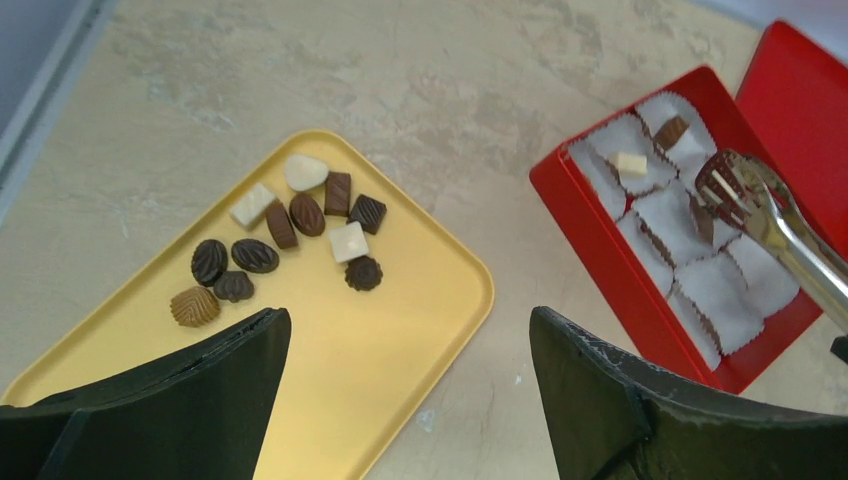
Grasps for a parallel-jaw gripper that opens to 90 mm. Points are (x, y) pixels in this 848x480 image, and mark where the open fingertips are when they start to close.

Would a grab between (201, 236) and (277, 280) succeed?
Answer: Yes

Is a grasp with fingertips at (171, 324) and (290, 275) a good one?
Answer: Yes

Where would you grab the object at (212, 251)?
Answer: [[207, 343], [221, 230]]

